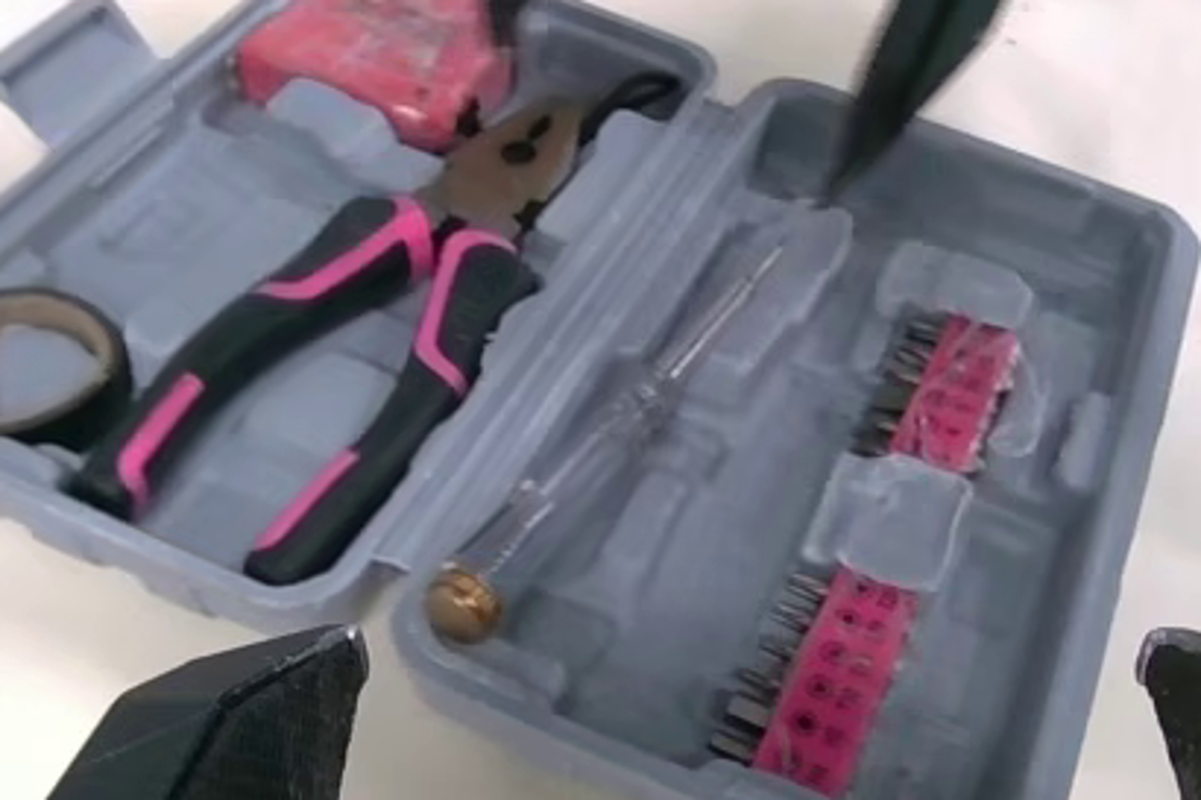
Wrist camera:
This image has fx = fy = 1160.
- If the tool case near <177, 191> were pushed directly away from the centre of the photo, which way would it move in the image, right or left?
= left
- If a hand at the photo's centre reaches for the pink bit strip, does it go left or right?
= right
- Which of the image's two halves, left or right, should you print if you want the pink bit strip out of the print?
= left
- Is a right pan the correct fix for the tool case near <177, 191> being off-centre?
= no
